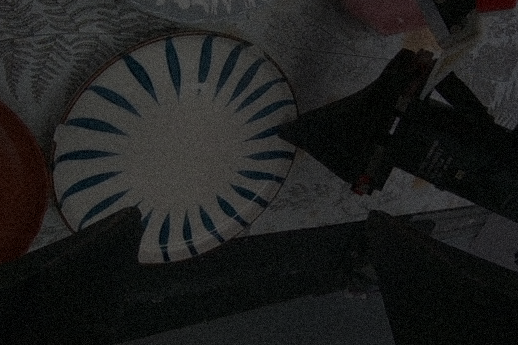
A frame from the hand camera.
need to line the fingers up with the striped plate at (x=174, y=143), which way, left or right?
left

